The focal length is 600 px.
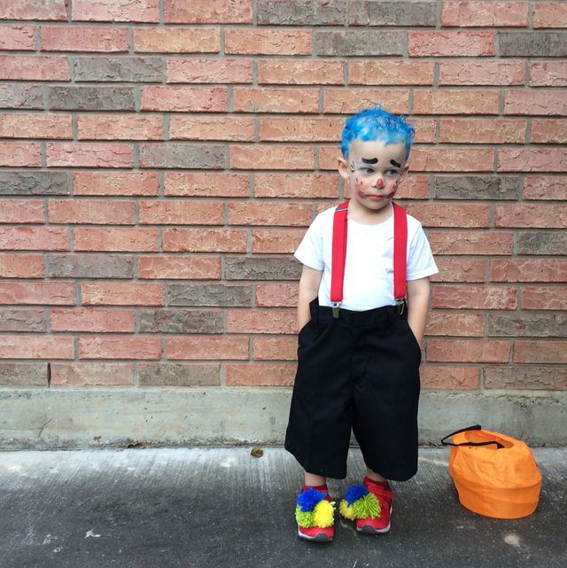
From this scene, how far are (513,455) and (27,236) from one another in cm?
253

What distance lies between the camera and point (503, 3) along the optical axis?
2.88 meters

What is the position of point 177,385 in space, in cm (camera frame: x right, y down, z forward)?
(-56, 54, 315)

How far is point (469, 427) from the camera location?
3.05 m

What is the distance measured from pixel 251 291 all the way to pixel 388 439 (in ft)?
3.58

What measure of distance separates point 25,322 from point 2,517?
97 centimetres

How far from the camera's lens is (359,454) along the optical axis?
3162 millimetres

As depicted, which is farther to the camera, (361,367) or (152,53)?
(152,53)

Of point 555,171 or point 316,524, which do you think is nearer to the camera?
point 316,524

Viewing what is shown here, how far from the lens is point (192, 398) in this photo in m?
3.14

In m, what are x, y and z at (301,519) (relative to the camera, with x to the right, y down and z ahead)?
(0.07, 0.95, 2.39)

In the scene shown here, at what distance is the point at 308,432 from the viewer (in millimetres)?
2391

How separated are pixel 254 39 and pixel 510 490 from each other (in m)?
2.37

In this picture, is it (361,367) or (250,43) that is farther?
(250,43)

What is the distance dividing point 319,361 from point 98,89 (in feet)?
5.70

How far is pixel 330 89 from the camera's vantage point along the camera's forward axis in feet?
9.61

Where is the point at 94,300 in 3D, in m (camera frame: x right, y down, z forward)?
(-0.98, 0.09, 3.07)

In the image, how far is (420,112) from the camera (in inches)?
116

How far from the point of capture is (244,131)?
9.70 feet

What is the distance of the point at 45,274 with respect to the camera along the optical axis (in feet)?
10.0

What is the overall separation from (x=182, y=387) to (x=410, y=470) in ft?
4.30
